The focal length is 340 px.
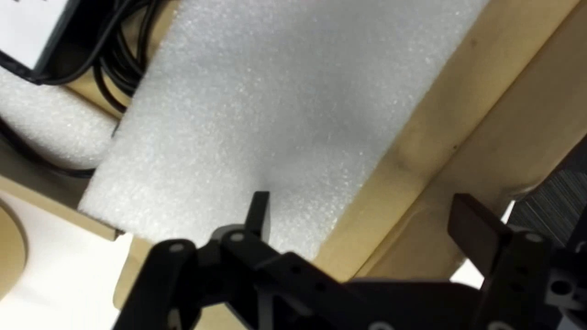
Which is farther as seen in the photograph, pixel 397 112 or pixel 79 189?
pixel 79 189

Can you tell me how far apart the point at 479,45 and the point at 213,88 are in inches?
4.85

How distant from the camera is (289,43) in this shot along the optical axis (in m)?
0.154

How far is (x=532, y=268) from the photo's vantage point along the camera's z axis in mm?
92

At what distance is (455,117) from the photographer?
16.0cm

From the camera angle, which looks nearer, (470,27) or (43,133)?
(470,27)

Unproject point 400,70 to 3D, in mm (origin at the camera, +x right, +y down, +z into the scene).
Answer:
(49, -45, 156)

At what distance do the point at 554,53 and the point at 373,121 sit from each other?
81 mm

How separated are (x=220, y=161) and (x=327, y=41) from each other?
0.250 feet

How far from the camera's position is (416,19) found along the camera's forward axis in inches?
5.96

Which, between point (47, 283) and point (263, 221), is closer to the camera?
point (263, 221)

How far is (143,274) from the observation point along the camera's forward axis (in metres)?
0.095

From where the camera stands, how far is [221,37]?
0.153 m

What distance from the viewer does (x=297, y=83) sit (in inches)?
6.24

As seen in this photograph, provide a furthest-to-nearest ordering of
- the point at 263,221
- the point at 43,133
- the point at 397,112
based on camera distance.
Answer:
the point at 43,133 > the point at 397,112 > the point at 263,221

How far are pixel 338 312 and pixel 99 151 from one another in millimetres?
186

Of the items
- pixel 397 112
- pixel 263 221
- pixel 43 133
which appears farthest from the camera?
pixel 43 133

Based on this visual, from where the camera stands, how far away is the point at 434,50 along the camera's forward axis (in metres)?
0.153

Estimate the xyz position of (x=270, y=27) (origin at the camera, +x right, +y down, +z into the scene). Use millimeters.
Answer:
(-11, -63, 153)

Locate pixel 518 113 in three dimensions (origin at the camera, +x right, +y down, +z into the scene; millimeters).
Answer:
(100, -23, 150)

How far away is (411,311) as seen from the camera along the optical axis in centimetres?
8.4

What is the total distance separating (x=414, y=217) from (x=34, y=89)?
22.0 centimetres

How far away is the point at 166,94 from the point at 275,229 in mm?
85
